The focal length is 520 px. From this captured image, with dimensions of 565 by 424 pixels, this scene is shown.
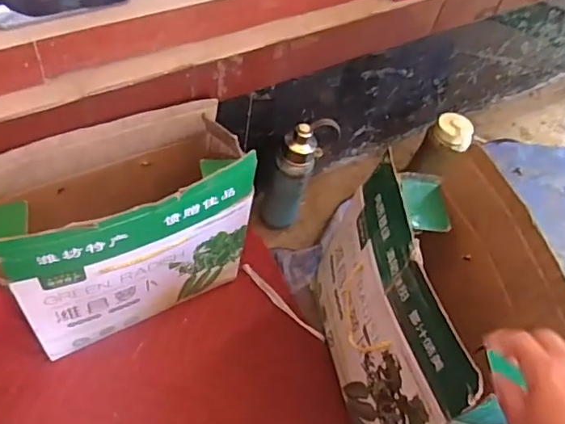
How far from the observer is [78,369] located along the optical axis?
80.2cm

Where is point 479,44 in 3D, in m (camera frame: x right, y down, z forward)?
(0.375, -0.321, 1.080)

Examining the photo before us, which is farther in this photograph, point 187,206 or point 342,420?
point 342,420

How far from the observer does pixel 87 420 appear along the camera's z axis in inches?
29.88

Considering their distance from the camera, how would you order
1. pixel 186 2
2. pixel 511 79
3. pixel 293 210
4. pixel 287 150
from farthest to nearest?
pixel 511 79, pixel 293 210, pixel 287 150, pixel 186 2

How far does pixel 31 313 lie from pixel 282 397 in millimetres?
407

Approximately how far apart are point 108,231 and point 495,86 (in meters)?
0.98

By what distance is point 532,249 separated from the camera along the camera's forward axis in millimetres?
664

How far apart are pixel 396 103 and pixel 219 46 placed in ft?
1.61

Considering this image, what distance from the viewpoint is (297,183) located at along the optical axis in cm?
93.1

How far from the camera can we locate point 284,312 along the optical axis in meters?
0.92

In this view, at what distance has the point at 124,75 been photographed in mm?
646

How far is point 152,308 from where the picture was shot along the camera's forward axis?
2.746 feet

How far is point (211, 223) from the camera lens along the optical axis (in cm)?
73.5

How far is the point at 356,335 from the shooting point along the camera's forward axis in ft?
2.41

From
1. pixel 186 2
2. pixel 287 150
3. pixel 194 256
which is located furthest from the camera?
pixel 287 150

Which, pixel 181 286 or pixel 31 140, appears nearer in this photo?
pixel 31 140

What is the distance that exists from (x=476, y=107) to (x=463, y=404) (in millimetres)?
885

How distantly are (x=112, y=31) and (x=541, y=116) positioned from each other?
40.99 inches

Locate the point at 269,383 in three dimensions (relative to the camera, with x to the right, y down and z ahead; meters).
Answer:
(-0.024, 0.281, 0.838)

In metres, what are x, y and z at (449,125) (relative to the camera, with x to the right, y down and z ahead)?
(0.297, -0.153, 0.992)

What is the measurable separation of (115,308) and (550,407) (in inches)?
22.70

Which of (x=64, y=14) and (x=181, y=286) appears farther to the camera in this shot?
(x=181, y=286)
